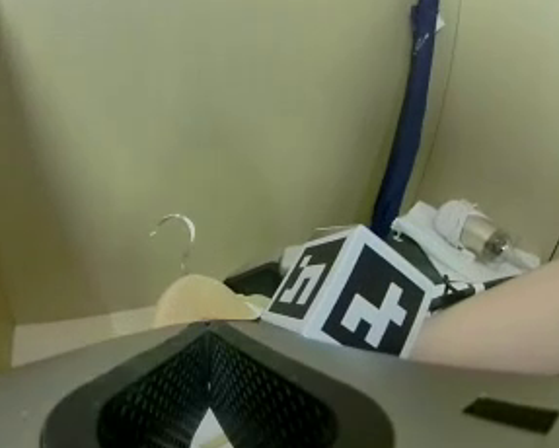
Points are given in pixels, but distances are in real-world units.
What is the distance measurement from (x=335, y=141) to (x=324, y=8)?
0.27m

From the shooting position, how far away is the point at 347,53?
0.54 meters

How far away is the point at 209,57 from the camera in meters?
0.38

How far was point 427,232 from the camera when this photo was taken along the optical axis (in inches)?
22.61

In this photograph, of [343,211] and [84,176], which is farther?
[343,211]

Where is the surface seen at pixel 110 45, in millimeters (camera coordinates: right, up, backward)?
(-207, 225, -286)

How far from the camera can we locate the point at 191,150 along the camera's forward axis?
0.43m

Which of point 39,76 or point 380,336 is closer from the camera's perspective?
point 380,336

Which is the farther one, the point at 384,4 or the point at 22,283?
the point at 384,4

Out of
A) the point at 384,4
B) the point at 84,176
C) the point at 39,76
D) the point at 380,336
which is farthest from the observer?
the point at 384,4

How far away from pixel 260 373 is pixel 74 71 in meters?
0.39

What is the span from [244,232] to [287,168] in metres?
0.15

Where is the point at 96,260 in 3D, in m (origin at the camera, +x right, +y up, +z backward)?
(-0.286, -0.066, -0.411)

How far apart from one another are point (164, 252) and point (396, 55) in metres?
0.68

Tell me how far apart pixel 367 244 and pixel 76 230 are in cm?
40.1

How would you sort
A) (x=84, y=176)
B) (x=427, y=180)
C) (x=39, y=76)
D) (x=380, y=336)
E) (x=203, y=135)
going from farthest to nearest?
(x=427, y=180), (x=203, y=135), (x=84, y=176), (x=39, y=76), (x=380, y=336)

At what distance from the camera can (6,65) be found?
0.22m

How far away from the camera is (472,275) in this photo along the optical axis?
0.54m

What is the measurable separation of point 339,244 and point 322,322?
41 mm

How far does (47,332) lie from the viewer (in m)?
0.39

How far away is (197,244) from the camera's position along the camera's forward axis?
523mm

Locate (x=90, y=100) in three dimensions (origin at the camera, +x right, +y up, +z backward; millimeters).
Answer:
(-239, 157, -304)

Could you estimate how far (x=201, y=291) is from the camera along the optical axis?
297 millimetres
